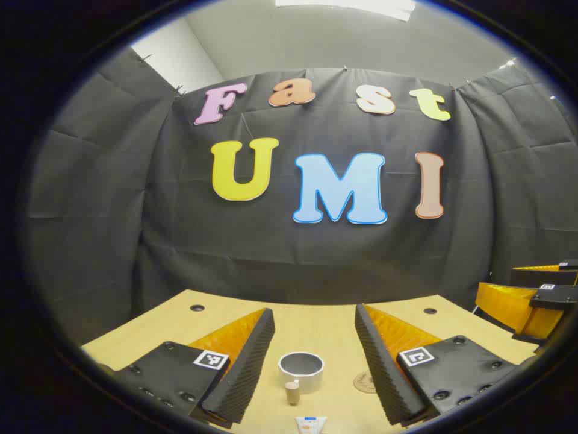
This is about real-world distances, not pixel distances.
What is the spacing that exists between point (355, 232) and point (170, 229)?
80.0 centimetres

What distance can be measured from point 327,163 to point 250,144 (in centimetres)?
31.6

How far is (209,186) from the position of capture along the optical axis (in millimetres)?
746

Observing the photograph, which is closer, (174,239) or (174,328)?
(174,328)

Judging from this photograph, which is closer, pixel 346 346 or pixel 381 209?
pixel 346 346

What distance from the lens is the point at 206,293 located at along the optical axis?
73.6 centimetres

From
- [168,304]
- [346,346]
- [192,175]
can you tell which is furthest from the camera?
[192,175]

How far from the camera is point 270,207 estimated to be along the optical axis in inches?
28.00

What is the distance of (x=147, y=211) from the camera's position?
78.6cm

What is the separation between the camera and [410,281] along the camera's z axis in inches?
24.60

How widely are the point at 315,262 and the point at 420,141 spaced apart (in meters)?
0.70

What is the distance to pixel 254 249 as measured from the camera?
71.4 cm

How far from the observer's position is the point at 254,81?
71.8 centimetres

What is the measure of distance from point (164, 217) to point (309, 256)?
69.3 cm

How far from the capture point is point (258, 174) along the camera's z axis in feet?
2.31

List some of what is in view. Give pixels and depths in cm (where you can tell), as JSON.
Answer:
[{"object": "white cup", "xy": [301, 367]}, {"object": "wooden desktop", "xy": [313, 325], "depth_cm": 51.0}, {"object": "round brown coaster", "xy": [363, 382]}, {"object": "toothpaste tube", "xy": [310, 425]}]

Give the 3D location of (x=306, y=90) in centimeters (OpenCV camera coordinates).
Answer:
(5.2, -62.3, 66.3)

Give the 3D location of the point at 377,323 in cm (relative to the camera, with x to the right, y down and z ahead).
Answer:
(5.3, 7.6, 9.4)
